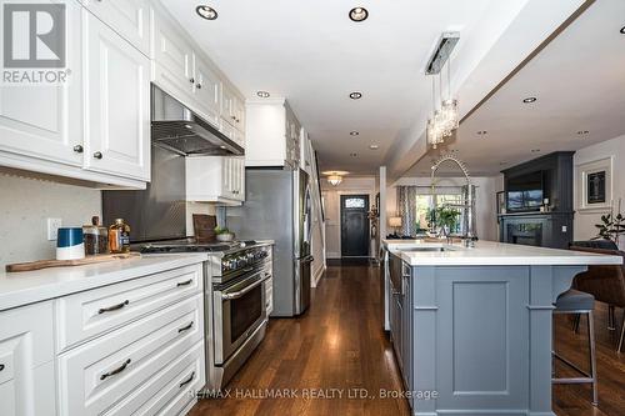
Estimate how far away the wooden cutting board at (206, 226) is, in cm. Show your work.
Edge pixels: (204, 213), (204, 242)
Real size ≈ 28.1 cm
Apparent size = 242 − 213 = 29 px
Focal length ≈ 340 px
Distance = focal length × real size ÷ apparent size = 340 × 28.1 ÷ 29 = 329.4 cm
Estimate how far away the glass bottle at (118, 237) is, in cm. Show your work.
Edge pixels: (118, 218), (118, 253)
Real size ≈ 20.8 cm
Apparent size = 253 − 218 = 35 px
Distance = focal length × real size ÷ apparent size = 340 × 20.8 ÷ 35 = 202.1 cm
